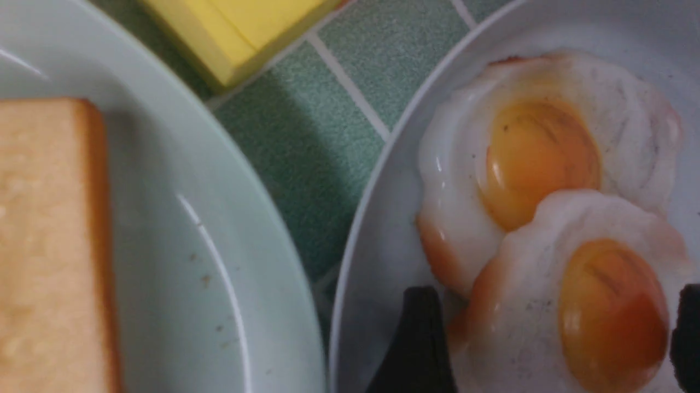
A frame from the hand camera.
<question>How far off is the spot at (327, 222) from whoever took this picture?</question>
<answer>128 millimetres</answer>
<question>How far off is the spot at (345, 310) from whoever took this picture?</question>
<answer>113 millimetres</answer>
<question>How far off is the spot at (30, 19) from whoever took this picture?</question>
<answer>87 millimetres</answer>
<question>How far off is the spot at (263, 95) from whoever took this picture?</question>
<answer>122 millimetres</answer>
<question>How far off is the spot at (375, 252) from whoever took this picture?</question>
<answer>119 millimetres</answer>
